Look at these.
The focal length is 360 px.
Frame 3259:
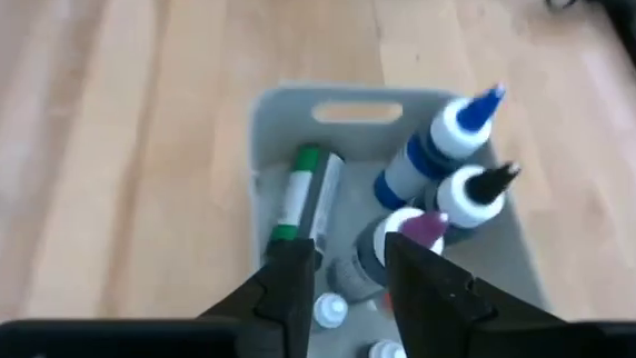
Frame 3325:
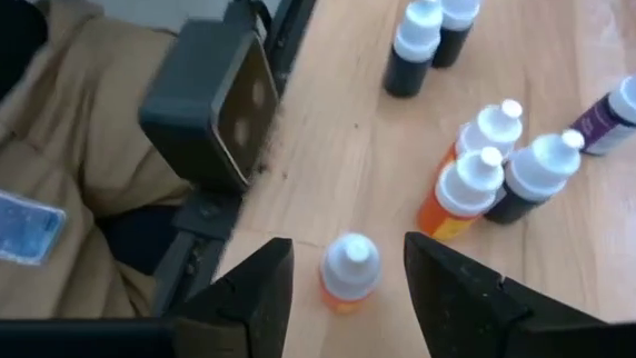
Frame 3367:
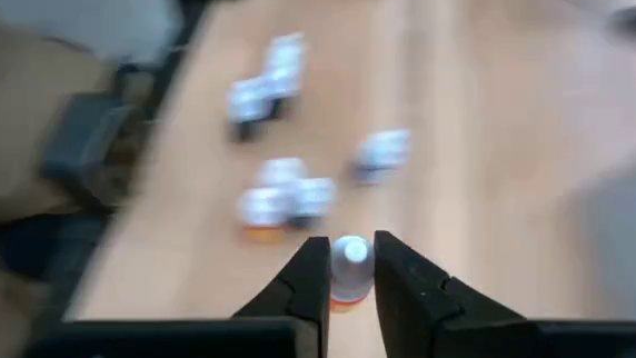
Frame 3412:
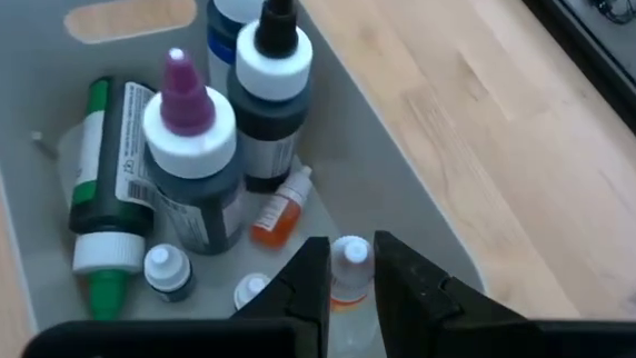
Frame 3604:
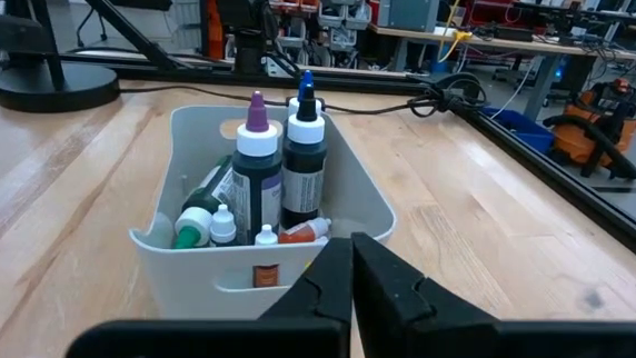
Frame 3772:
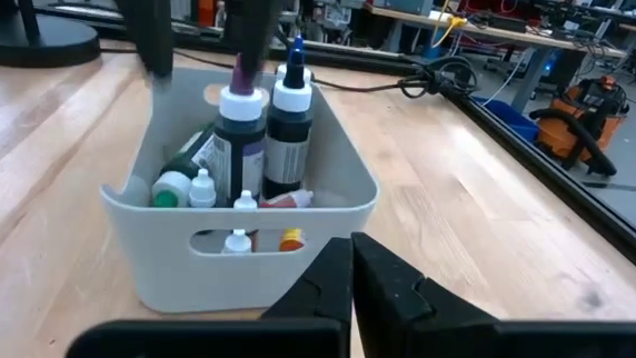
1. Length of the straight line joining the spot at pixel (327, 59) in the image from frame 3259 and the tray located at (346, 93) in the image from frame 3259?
124 millimetres.
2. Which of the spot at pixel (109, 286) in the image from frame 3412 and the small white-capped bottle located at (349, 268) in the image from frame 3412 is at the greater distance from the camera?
The spot at pixel (109, 286) in the image from frame 3412.
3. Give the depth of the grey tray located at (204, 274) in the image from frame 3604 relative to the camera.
172 millimetres.
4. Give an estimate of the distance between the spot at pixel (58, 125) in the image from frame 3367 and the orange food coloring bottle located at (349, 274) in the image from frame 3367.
154 millimetres.
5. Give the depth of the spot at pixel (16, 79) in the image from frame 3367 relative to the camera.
470 millimetres.
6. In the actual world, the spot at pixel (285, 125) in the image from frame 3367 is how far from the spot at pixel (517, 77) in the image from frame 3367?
219 millimetres.
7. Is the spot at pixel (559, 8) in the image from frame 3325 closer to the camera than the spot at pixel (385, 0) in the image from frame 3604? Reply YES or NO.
YES.
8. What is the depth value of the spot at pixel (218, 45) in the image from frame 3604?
2257 millimetres.
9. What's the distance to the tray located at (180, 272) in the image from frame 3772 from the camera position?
184 millimetres.
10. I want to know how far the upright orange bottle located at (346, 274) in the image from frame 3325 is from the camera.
95 millimetres.
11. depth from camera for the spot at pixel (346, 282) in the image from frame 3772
73 millimetres.
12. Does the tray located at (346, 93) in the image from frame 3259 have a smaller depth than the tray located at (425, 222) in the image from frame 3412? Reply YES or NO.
NO.
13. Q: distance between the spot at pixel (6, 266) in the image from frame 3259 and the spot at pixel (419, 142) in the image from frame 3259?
245 millimetres.
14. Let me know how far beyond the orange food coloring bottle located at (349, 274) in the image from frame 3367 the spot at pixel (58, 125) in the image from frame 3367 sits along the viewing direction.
69 millimetres.
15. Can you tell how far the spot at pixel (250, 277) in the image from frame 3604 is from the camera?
180 millimetres.
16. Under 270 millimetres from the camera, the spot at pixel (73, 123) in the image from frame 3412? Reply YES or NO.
YES.
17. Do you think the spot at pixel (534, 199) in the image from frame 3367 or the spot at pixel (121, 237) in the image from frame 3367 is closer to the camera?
The spot at pixel (121, 237) in the image from frame 3367.
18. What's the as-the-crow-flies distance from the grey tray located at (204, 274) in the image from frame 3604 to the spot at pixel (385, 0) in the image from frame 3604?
2173 millimetres.
